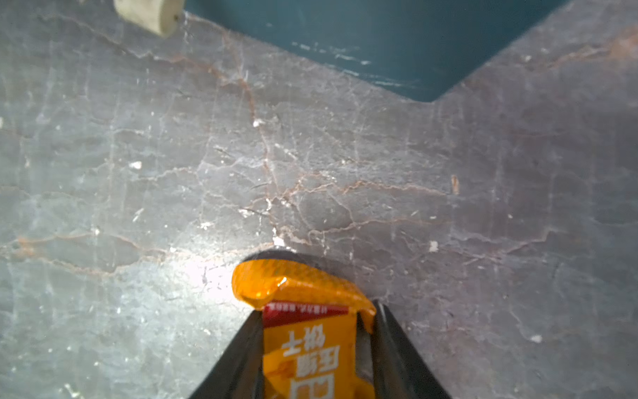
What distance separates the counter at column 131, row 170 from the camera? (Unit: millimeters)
106 mm
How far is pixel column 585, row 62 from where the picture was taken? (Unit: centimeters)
9.2 cm
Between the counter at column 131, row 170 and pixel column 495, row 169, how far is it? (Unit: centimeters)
15.8 cm
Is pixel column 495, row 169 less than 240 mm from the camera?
yes
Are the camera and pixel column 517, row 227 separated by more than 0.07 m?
yes
